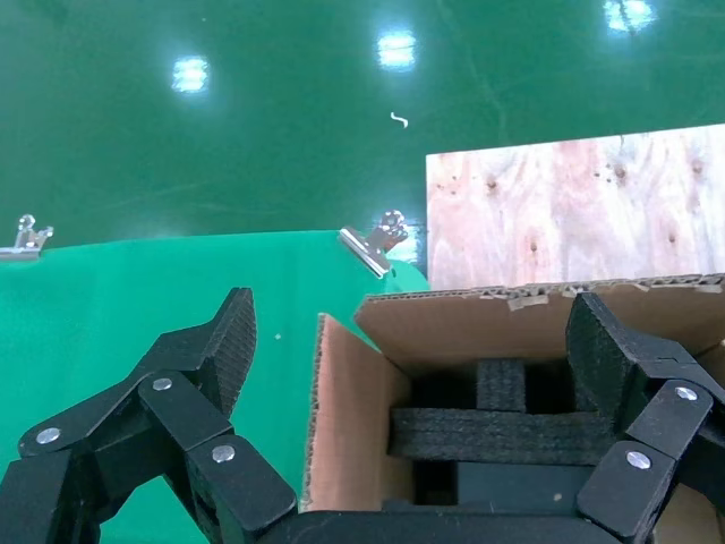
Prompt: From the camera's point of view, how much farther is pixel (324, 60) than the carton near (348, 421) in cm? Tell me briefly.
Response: That's about 31.4 centimeters.

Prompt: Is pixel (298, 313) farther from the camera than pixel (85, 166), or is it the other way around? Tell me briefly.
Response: Pixel (85, 166), it's more distant.

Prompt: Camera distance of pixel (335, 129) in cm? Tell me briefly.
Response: Close to 60.9 centimeters.

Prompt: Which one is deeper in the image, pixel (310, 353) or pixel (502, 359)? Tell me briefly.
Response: Pixel (310, 353) is more distant.

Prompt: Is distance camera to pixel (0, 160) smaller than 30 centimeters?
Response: no

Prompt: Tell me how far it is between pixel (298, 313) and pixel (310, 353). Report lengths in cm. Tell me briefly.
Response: It comes to 4.7 centimeters.

